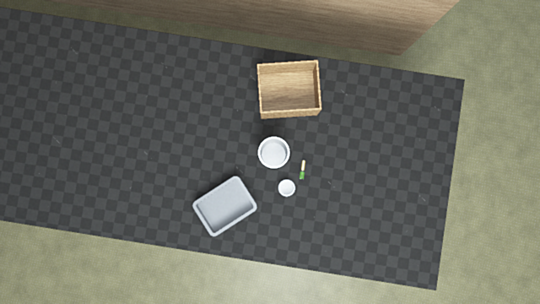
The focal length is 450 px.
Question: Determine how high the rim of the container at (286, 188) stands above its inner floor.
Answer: Approx. 1.3 centimeters.

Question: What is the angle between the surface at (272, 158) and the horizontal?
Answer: Approx. 0 deg.

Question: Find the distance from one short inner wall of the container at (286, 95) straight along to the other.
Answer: Approx. 12.9 centimeters.

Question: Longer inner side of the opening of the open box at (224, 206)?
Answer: Approx. 11.3 centimeters.

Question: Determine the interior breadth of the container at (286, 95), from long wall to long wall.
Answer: Approx. 10.4 centimeters.

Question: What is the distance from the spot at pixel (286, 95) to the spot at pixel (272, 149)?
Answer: Approx. 13.7 centimeters.

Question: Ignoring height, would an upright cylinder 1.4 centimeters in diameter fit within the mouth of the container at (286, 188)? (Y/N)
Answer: Y.

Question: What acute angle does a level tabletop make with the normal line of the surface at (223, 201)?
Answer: Approx. 90 deg.

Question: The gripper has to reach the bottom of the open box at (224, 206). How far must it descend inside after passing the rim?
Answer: Approx. 3.0 centimeters.

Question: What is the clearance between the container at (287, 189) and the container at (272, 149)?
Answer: Approx. 3.4 centimeters.

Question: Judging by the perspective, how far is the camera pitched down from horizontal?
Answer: Approx. 87 deg.

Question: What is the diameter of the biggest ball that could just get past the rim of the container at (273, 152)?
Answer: Approx. 6.2 centimeters.

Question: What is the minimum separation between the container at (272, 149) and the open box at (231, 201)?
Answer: Approx. 6.5 centimeters.

